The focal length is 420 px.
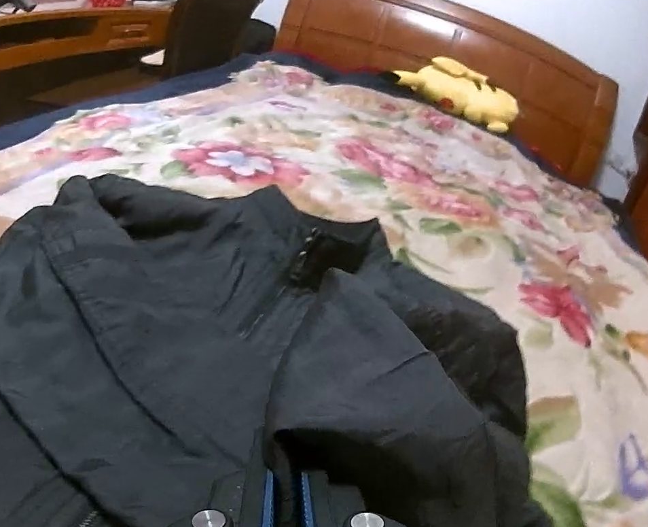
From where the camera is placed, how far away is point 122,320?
27.3 centimetres

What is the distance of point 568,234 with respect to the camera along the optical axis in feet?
2.78

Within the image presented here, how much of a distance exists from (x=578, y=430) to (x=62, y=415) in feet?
1.43

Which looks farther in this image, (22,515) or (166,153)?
(166,153)

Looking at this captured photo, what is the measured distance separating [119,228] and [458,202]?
2.055 ft

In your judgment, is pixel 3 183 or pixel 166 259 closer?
pixel 166 259

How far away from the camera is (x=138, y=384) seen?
0.803ft

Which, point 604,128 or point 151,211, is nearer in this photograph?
point 151,211

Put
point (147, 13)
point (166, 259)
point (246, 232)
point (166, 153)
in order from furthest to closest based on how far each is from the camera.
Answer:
point (147, 13) → point (166, 153) → point (246, 232) → point (166, 259)

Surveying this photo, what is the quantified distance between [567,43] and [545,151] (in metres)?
0.54

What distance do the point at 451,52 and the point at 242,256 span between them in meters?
1.57

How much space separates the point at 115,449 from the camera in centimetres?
20.1

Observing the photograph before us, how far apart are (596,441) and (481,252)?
33.0 cm

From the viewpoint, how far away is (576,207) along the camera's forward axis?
44.07 inches

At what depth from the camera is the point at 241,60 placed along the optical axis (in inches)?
57.22

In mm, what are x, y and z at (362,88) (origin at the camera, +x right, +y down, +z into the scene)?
(149, -642, 1429)

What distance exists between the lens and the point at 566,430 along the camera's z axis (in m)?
0.33

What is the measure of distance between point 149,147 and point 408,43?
1.35 metres

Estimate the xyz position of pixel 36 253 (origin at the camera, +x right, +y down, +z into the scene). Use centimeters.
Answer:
(-24.6, -1.8, 30.1)

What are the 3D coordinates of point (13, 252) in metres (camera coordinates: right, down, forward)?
(-0.276, -0.021, 0.302)

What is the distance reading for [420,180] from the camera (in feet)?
2.78

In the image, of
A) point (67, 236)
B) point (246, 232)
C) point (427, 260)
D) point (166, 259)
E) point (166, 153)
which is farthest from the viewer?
point (166, 153)

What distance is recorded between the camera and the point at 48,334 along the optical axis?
0.25m
